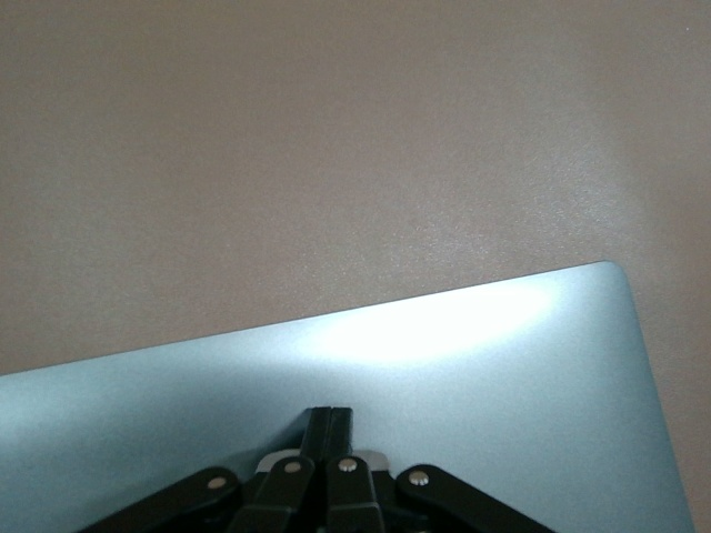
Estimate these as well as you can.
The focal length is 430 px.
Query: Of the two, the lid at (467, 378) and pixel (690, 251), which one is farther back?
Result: Between the lid at (467, 378) and pixel (690, 251), the one lying at greater depth is pixel (690, 251).
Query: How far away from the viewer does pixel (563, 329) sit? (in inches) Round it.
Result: The range from the camera to pixel (563, 329) is 7 in.
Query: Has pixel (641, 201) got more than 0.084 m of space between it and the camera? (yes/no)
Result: yes
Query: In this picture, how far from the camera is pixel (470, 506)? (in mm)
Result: From the lens, pixel (470, 506) is about 98 mm away.
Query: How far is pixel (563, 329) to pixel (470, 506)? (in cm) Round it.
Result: Pixel (563, 329) and pixel (470, 506) are 11 cm apart.
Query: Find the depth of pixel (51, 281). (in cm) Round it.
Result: Looking through the camera, pixel (51, 281) is about 16 cm away.
